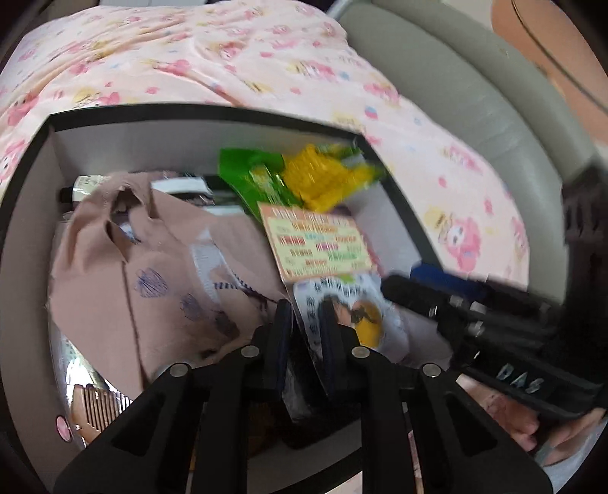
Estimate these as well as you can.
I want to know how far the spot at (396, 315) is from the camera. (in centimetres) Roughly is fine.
The spot at (396, 315) sits about 19cm away.
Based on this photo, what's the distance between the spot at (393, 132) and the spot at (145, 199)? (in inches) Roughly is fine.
My estimate is 15in.
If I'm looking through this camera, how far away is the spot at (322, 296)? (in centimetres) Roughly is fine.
It's 15cm away.
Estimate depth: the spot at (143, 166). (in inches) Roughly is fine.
Somewhere near 6in.
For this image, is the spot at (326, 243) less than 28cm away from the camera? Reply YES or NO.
YES
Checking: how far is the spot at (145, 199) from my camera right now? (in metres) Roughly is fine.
0.13m.
